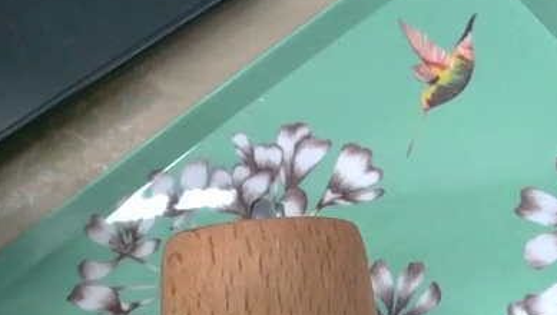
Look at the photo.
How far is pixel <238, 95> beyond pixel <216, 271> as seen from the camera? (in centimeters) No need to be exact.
26

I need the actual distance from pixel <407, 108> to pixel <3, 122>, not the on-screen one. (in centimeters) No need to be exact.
23

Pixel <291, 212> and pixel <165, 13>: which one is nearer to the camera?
pixel <291, 212>

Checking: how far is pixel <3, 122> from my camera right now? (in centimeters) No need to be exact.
37

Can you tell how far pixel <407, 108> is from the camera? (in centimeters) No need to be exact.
33

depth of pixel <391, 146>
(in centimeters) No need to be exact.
33

